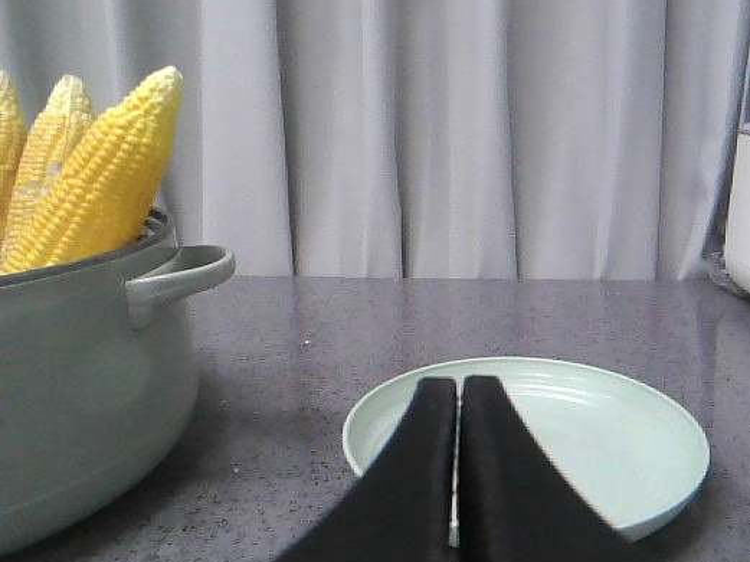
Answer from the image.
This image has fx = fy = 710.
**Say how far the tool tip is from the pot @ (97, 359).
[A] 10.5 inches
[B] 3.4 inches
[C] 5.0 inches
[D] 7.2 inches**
[A]

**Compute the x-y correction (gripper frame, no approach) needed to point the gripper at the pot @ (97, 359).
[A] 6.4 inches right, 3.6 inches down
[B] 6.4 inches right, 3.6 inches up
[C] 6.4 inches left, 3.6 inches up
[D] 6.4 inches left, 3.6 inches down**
[D]

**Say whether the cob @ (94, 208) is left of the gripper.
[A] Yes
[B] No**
[A]

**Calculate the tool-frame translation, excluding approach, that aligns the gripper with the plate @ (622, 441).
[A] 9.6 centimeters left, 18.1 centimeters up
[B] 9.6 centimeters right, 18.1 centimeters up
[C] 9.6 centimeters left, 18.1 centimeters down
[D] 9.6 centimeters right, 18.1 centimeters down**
[D]

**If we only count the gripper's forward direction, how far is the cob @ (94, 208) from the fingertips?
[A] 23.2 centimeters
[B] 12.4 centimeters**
[A]

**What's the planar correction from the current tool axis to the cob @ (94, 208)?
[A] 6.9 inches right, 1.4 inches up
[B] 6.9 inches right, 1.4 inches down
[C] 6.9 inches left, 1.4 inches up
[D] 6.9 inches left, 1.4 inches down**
[D]

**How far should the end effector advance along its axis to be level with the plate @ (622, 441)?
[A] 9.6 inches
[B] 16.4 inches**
[A]

